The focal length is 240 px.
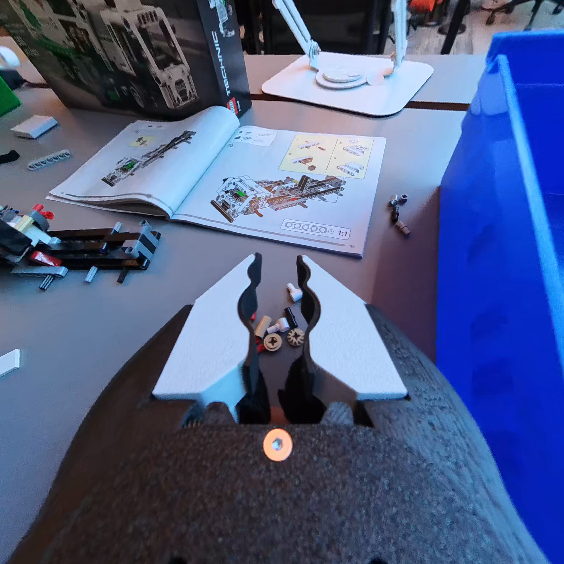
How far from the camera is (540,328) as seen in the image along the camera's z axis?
66 millimetres

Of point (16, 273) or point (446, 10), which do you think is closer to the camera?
point (16, 273)

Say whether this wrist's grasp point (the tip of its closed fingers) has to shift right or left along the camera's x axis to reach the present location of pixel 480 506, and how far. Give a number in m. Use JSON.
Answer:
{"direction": "right", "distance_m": 0.038}

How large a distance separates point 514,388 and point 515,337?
0.052 feet

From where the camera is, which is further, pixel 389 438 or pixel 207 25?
pixel 207 25

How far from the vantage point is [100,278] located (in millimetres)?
218

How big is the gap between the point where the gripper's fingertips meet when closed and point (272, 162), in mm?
175

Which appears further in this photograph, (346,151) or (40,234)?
(346,151)

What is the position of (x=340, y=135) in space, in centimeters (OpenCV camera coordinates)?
(7.2, -18.0, 29.1)

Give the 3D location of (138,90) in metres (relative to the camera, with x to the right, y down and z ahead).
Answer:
(-0.205, -0.273, 0.338)

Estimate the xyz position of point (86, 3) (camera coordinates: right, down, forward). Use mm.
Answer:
(-224, -319, 271)

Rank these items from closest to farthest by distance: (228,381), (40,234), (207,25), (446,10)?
(228,381), (40,234), (207,25), (446,10)

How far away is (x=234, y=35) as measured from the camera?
11.31 inches

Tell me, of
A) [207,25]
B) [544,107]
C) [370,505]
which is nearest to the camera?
[370,505]

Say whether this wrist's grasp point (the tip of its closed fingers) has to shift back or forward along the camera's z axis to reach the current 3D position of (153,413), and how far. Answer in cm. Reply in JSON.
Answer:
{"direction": "back", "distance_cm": 9.3}

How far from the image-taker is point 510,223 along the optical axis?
93 mm

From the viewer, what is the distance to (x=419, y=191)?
0.760 feet

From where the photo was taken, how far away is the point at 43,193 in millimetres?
297

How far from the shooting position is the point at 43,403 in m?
0.165

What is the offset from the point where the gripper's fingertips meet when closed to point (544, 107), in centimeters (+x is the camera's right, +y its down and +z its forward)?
(18.9, -11.0, 1.7)

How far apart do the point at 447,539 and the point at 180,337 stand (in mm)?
78

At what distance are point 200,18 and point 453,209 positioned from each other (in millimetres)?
308

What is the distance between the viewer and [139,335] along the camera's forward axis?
0.184 metres

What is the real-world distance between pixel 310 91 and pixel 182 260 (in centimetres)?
32.8

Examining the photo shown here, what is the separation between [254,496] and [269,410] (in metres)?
0.113

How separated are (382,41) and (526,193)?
140.5 cm

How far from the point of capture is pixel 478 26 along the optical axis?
2.253 m
